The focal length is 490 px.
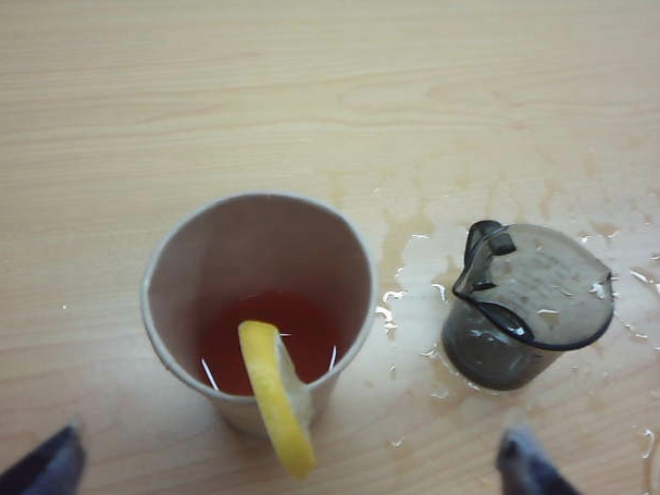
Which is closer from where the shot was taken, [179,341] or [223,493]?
[179,341]

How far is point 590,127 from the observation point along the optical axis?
0.347 meters

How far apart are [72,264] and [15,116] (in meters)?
0.129

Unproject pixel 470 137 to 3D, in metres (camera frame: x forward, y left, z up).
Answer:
(0.334, -0.095, 0.074)

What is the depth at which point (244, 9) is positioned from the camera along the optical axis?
40.4cm

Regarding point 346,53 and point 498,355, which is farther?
point 346,53

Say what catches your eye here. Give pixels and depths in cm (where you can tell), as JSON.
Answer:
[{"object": "beige paper cup", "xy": [185, 261], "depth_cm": 17.1}, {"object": "lemon slice", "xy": [276, 397], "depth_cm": 12.0}, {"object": "dark grey jug", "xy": [527, 309]}]

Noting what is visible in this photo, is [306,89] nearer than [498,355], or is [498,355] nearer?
[498,355]

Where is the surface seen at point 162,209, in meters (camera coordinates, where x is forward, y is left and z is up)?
(0.285, 0.096, 0.022)

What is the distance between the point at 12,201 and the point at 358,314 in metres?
0.224

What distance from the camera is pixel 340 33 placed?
39.4cm

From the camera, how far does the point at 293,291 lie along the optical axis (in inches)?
8.61

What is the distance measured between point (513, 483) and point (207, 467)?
0.512ft

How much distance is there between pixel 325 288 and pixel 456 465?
97mm

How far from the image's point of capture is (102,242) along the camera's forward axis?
27.0 cm

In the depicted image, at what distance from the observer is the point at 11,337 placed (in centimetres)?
23.7

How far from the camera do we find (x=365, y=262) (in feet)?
0.540

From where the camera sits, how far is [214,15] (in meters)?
0.397
